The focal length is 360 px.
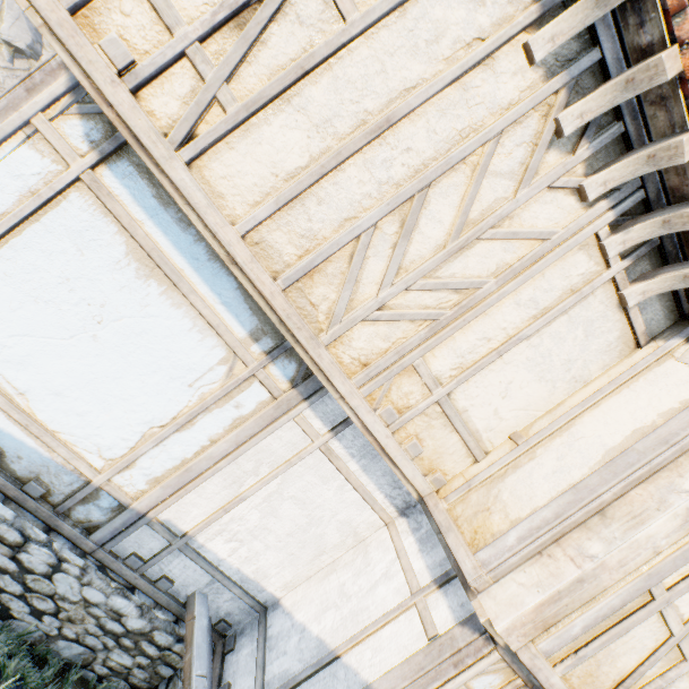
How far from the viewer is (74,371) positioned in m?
3.11

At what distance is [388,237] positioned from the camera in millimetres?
2635

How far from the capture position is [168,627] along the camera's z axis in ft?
12.6

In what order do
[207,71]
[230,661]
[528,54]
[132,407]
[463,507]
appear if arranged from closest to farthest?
[207,71] < [528,54] < [463,507] < [132,407] < [230,661]

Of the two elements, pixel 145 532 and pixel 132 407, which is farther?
pixel 145 532

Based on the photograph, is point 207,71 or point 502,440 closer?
point 207,71

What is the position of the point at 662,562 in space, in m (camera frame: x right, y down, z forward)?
(2.08, 1.43, 2.33)

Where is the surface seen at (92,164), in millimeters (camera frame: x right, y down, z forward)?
(-1845, -1317, 2682)

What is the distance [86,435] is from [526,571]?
12.3ft

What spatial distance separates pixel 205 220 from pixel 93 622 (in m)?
4.11

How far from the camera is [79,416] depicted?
3.22m

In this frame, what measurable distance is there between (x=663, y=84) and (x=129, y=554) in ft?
19.2

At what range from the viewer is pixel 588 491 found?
2513 millimetres

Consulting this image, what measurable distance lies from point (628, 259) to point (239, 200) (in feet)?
10.2

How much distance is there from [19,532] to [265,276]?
3.26 metres

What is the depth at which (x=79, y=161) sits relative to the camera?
267 cm

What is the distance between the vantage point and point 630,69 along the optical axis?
7.61ft

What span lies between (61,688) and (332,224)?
513 cm

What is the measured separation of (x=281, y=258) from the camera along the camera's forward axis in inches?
101

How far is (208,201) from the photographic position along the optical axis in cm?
234

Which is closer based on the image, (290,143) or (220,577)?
(290,143)

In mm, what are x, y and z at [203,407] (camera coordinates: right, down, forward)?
(-1301, 584, 3347)

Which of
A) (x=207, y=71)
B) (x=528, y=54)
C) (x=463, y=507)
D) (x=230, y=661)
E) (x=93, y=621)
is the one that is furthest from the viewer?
(x=230, y=661)
